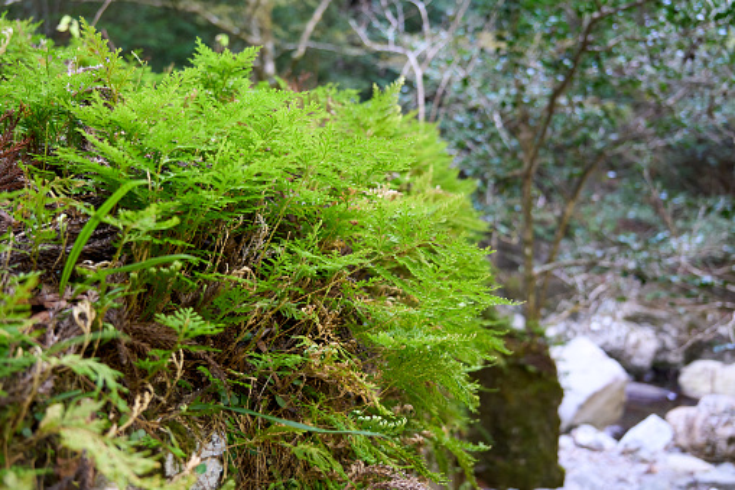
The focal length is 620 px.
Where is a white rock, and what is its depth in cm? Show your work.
Location: (628, 334)
Opposite edges: (546, 325), (685, 341)
Apparent size = √((685 - 546)² + (341 - 325)²) = 140 px
True size ≈ 106.2 cm
Distance = focal length · true size / apparent size = 620 · 106.2 / 140 = 470.3 cm
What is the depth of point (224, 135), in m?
1.265
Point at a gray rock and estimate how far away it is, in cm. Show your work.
Location: (589, 385)
Opposite edges: (575, 338), (601, 427)
Apparent size = √((601 - 575)² + (427 - 338)²) = 93 px
True size ≈ 57.3 cm
Distance = focal length · true size / apparent size = 620 · 57.3 / 93 = 382.0 cm
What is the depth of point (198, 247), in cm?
126.4
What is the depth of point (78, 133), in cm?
130.1
